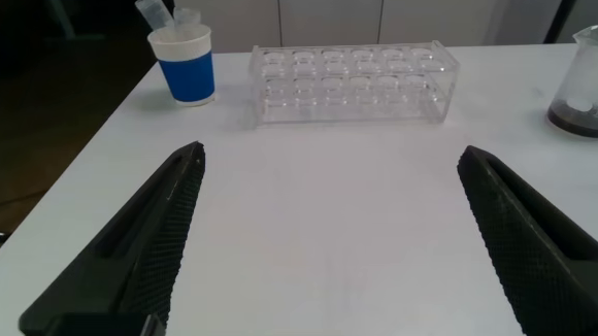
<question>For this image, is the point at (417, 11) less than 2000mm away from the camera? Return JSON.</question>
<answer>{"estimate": true}</answer>
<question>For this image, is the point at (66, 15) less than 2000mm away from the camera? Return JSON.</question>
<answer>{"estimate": false}</answer>
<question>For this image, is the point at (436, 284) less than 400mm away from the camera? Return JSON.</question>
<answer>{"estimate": true}</answer>
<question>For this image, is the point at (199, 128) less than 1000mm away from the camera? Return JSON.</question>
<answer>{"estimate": true}</answer>
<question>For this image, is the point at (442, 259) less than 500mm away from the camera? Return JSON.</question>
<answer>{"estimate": true}</answer>
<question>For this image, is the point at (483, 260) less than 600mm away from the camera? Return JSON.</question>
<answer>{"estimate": true}</answer>
